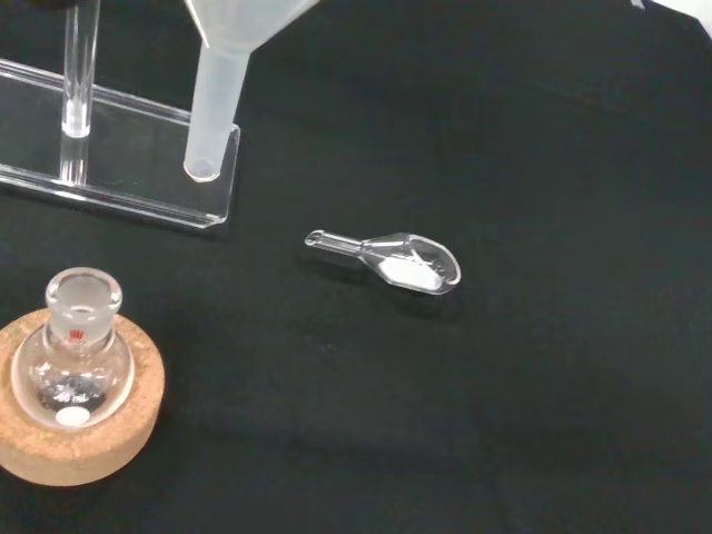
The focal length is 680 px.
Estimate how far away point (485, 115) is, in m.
0.626
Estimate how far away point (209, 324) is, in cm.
38.1
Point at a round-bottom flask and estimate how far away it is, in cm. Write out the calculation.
Position in the image: (72, 366)
Endpoints: (35, 330), (132, 377)
Apparent size = √((132 - 35)² + (377 - 330)²) = 108 px
True size ≈ 4.4 cm
Distance = focal length · true size / apparent size = 680 · 4.4 / 108 = 27.7 cm
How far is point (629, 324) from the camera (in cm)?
51.3
